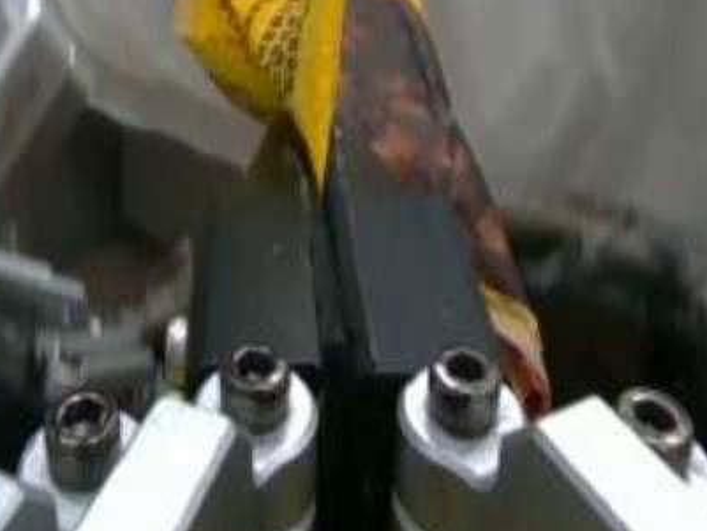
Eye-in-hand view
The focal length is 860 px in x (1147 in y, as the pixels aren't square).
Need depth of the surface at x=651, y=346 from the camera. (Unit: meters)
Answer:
Roughly 0.230 meters
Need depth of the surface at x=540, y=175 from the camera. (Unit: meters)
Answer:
Roughly 0.409 meters
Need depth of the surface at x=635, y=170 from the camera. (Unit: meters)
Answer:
Roughly 0.390 meters
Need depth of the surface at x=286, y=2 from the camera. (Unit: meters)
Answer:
Roughly 0.135 meters
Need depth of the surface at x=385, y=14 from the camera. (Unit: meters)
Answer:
Roughly 0.148 meters
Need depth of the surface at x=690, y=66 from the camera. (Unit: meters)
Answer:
Roughly 0.360 meters
